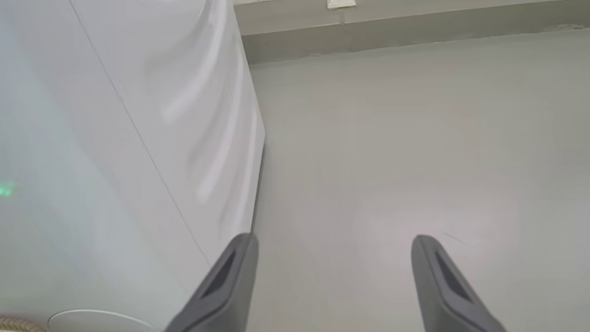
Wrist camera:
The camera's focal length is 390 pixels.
* **camera-to-spot at pixel (383, 63) distance (millimeters):** 853
* **camera range to the spot at pixel (478, 141) (millimeters):** 617
* **the spot at pixel (304, 45) distance to camera (millimeters):** 900
* **3D distance between the spot at pixel (529, 279) and the spot at pixel (304, 45) (millimeters):** 675
* **distance between the spot at pixel (494, 96) and the spot at pixel (160, 309) (millimeters):** 654
* **depth reading for the spot at pixel (529, 279) (millimeters):** 423
* **depth at the spot at pixel (494, 96) (millimeters):** 698
* **the spot at pixel (160, 309) depth (from camera) (millimeters):** 342
